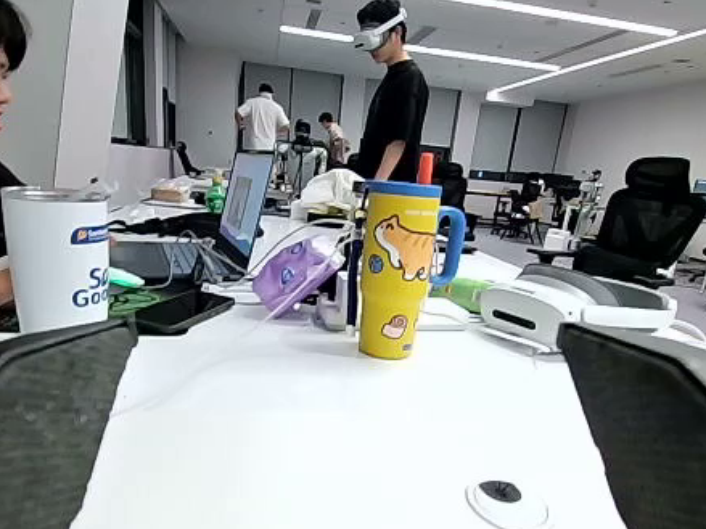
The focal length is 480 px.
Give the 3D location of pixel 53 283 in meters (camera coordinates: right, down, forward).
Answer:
(-0.267, 0.018, 0.429)

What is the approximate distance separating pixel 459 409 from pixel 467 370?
0.352 feet

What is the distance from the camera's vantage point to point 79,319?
0.448 metres

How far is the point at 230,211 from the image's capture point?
1.036m

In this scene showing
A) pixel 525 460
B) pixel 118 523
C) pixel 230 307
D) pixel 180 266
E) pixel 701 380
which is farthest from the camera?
pixel 180 266

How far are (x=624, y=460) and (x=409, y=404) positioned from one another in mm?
400

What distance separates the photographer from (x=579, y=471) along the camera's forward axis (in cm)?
37.5

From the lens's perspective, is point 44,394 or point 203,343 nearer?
point 44,394

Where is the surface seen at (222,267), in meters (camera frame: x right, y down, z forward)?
(-0.228, 0.007, 0.846)

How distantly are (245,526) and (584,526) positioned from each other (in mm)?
218

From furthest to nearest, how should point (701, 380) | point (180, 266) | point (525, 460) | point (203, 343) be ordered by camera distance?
point (180, 266)
point (203, 343)
point (525, 460)
point (701, 380)

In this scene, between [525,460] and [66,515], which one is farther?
[525,460]

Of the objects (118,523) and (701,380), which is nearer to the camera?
(701,380)

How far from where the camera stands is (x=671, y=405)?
2.52 inches

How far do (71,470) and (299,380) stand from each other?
1.402 feet

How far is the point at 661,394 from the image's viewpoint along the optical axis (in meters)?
0.066

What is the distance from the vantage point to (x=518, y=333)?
65.4cm

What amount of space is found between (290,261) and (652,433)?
624 millimetres

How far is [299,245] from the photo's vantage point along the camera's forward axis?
674 millimetres

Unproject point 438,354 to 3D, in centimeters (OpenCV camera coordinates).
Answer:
(10.6, 11.3, 59.9)

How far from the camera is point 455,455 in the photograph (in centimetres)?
37.9

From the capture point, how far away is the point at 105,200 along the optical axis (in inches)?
17.78

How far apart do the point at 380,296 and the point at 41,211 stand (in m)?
0.341
